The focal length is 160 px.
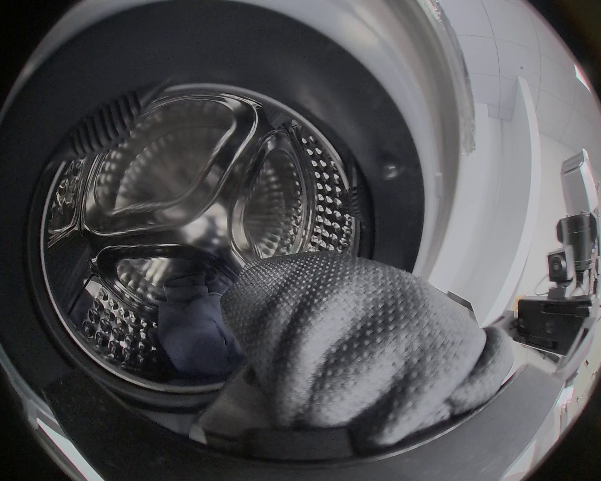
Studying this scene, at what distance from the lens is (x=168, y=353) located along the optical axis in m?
0.159

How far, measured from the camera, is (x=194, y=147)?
23.1 cm

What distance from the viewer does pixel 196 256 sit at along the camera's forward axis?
0.982 ft

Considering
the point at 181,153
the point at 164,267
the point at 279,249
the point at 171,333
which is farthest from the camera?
the point at 279,249

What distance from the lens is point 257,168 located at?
0.993 ft

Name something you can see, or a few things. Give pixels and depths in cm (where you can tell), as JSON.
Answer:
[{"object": "grey garment", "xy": [349, 339]}, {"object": "steel drum", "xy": [187, 162], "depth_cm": 23.2}]

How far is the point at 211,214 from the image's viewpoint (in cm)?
27.9

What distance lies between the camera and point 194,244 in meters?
0.288

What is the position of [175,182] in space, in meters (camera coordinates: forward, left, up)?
(0.229, 0.214, 0.100)

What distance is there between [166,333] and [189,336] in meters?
0.043

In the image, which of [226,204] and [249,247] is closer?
[226,204]

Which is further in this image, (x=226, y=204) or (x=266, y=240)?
(x=266, y=240)

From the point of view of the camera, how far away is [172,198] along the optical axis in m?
0.232

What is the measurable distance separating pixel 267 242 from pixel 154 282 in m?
0.274

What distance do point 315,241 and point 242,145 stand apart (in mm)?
276

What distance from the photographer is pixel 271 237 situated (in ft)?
1.289

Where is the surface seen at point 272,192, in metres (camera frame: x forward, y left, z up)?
(0.352, 0.062, 0.107)

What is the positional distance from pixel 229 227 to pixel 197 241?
0.071 meters
